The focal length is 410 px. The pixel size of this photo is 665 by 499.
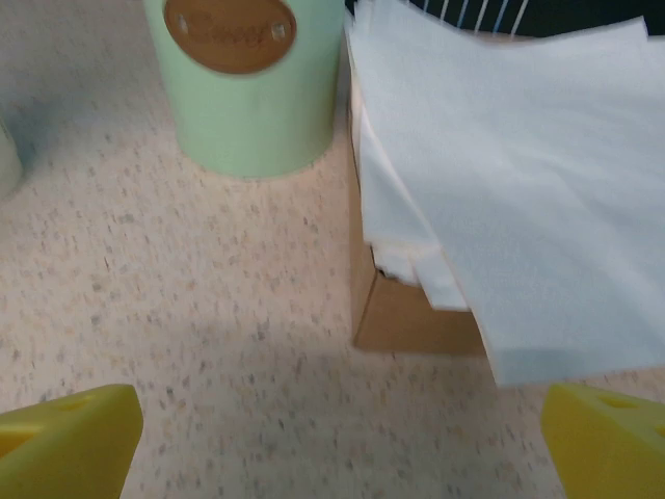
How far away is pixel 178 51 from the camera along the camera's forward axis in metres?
0.19

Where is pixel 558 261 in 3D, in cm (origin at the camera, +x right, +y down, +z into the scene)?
(8.4, 0.3, 15.1)

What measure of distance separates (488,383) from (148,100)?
0.28m

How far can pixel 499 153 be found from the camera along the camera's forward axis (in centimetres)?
19.5

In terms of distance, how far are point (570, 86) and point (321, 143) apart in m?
0.16

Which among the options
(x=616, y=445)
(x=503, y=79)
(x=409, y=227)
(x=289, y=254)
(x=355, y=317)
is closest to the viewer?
(x=616, y=445)

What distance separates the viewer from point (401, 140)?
0.19m

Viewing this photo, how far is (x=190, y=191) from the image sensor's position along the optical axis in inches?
9.25

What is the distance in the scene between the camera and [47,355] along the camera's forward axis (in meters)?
0.17

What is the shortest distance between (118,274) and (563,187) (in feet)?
0.70

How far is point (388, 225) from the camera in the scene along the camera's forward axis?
0.478 feet

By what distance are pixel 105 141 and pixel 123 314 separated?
131 mm

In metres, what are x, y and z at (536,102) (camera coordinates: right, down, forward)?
(0.116, -0.086, 0.230)

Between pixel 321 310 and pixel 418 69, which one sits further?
pixel 418 69

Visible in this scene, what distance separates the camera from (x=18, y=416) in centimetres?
7.4

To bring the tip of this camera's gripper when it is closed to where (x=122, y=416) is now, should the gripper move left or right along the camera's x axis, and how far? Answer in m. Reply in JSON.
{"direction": "left", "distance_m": 0.047}

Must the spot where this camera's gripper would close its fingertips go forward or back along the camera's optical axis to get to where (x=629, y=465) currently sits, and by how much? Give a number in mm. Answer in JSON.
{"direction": "back", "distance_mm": 25}

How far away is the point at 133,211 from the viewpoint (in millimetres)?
222

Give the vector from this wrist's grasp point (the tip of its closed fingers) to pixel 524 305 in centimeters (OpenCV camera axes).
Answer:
(6.1, -1.8, 3.9)

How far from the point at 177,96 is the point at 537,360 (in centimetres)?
21.1

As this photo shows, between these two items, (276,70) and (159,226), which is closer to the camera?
(276,70)

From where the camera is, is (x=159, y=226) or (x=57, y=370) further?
(x=159, y=226)

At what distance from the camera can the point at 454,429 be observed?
0.17m

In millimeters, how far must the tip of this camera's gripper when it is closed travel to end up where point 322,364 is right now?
86

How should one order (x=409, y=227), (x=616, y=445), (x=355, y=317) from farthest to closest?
1. (x=355, y=317)
2. (x=409, y=227)
3. (x=616, y=445)

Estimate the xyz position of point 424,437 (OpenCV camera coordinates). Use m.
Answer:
(0.036, 0.073, 0.162)

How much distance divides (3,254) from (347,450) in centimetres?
18.9
